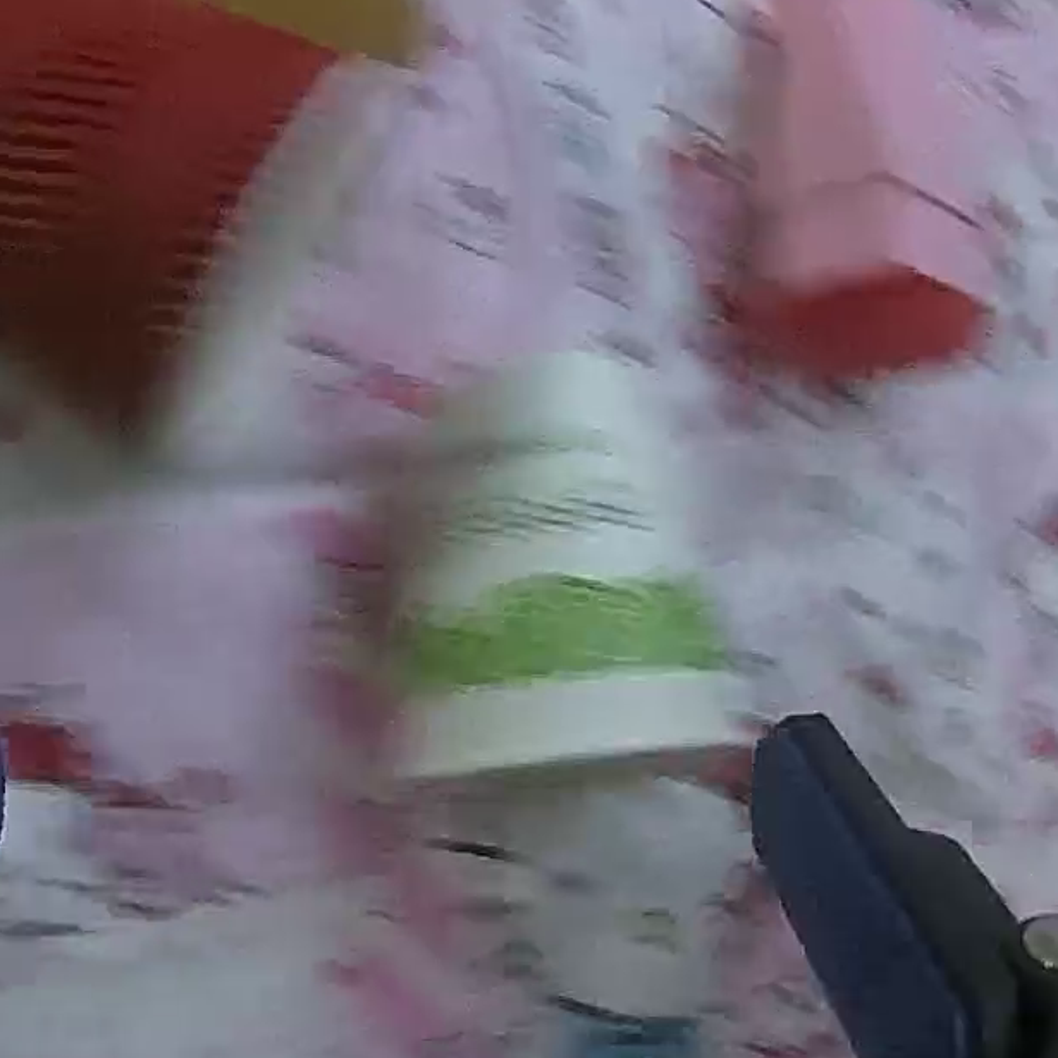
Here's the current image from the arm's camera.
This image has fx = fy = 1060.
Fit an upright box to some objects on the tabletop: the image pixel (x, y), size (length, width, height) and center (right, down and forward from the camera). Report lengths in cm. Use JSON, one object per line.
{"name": "white green paper cup", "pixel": [556, 611], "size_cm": [7.9, 5.8, 5.9], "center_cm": [-0.3, 0.9, 21.3]}

